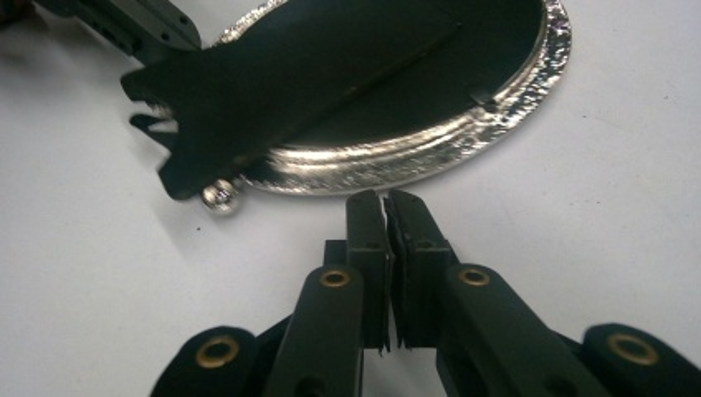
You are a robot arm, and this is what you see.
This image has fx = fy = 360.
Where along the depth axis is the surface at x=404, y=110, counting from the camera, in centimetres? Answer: 12.9 centimetres
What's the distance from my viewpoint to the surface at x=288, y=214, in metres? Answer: 0.120 metres
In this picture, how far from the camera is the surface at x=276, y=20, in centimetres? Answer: 15.4 centimetres
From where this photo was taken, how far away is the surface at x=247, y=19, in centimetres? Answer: 16.3 centimetres
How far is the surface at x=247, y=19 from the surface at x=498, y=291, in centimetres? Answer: 15.9 centimetres
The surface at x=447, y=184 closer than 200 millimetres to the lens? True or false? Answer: true
